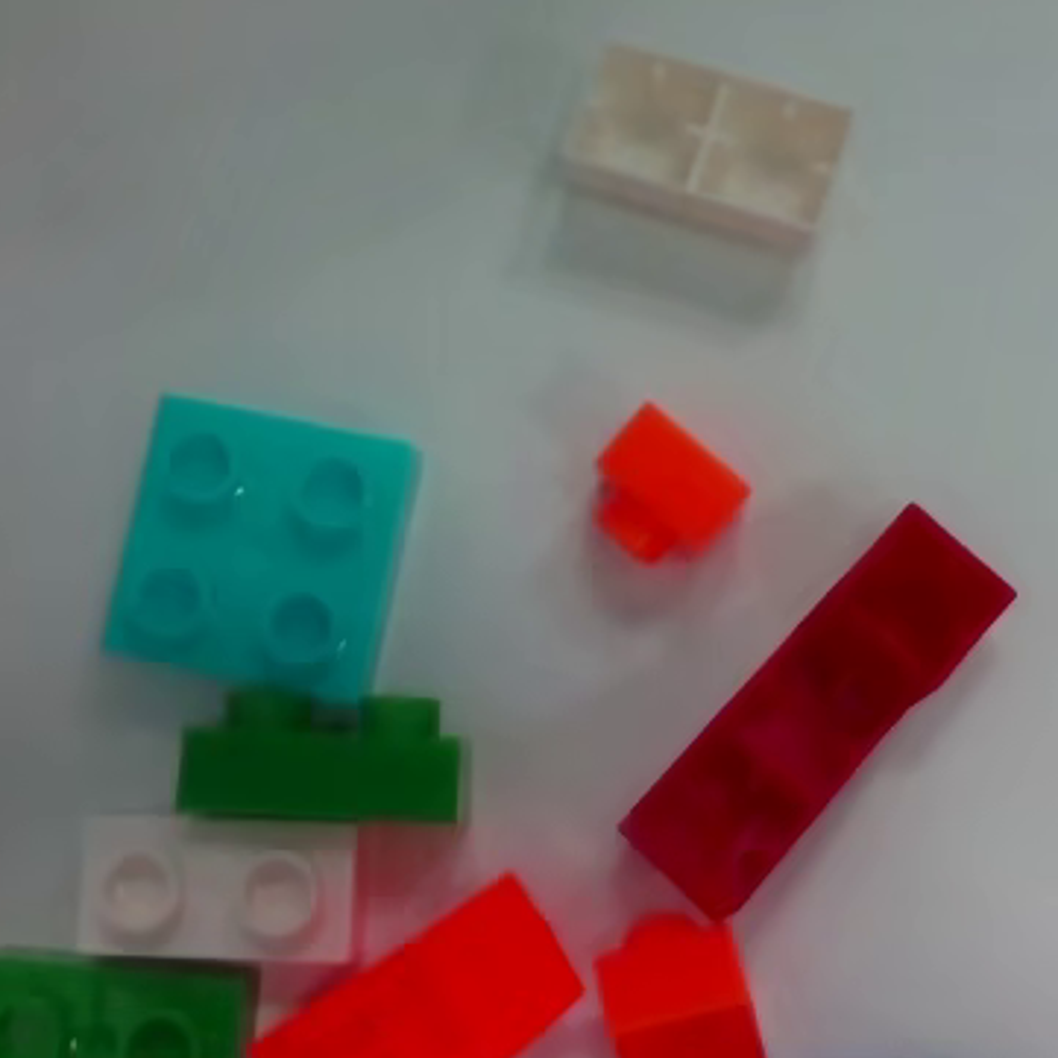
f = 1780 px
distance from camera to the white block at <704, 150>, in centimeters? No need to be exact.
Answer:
20 centimeters.
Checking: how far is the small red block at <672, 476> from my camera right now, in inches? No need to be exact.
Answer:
8 inches.
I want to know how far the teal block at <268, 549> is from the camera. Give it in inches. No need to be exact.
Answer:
8 inches.
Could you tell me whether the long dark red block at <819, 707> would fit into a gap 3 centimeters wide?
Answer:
Yes.
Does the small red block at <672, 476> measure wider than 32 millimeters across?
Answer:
No.
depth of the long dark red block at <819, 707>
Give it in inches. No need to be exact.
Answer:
8 inches.
